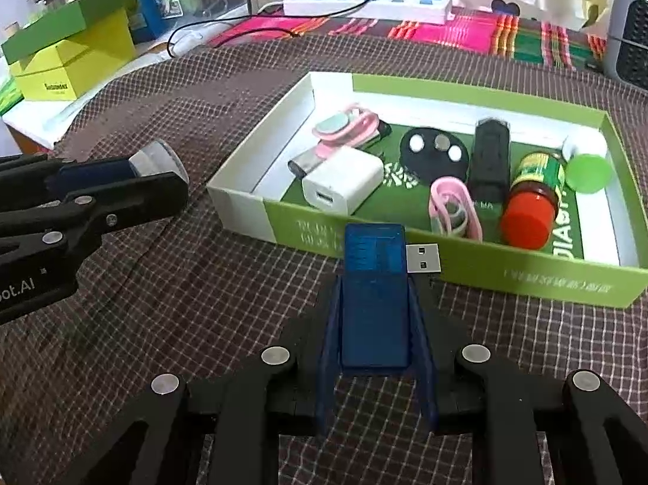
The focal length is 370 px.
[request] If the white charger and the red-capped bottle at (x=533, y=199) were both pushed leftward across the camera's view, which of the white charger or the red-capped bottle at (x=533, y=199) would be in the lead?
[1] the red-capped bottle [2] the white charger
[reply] 2
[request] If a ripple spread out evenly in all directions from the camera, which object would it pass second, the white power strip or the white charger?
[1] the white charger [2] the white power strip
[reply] 2
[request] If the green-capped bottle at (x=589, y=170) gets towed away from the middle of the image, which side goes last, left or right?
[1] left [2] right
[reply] 1
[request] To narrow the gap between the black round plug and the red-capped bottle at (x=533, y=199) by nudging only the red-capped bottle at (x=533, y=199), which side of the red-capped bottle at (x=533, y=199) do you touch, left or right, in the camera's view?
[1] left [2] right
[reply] 2
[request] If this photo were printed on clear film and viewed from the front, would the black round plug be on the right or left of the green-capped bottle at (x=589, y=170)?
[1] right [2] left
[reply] 2
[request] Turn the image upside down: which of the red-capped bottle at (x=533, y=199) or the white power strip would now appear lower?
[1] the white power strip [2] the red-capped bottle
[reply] 1
